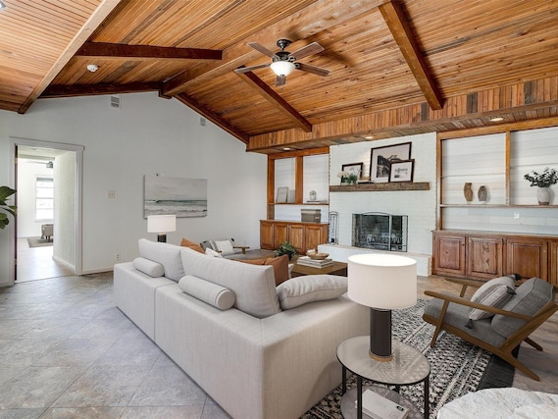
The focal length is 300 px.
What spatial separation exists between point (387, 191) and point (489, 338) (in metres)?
4.07

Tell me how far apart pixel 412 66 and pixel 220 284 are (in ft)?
12.7

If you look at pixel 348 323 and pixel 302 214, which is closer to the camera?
pixel 348 323

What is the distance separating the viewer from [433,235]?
563 cm

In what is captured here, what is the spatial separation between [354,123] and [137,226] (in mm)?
4786

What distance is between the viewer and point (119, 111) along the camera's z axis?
565cm

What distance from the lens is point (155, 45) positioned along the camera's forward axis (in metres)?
4.07

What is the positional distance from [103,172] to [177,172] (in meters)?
1.53

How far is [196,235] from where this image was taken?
709 cm

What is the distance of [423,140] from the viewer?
5857mm

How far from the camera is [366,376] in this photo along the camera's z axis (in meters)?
1.56

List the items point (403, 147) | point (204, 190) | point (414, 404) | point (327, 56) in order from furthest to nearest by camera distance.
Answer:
1. point (204, 190)
2. point (403, 147)
3. point (327, 56)
4. point (414, 404)

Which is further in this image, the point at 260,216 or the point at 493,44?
the point at 260,216

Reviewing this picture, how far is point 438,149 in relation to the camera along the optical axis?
572 centimetres

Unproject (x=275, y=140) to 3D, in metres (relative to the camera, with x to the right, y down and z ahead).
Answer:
(-0.11, -1.67, 7.35)

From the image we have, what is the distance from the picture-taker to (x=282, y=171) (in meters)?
8.46

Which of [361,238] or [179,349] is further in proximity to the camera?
[361,238]

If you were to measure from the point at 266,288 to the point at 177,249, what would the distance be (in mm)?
1293

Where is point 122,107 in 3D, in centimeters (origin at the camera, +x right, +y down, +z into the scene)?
(-303, -196, 568)

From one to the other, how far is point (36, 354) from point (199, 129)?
5569 mm

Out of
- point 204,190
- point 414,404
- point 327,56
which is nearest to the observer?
point 414,404

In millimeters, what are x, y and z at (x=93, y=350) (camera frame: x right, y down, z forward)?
(-1636, 1245, 2591)

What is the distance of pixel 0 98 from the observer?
402 cm
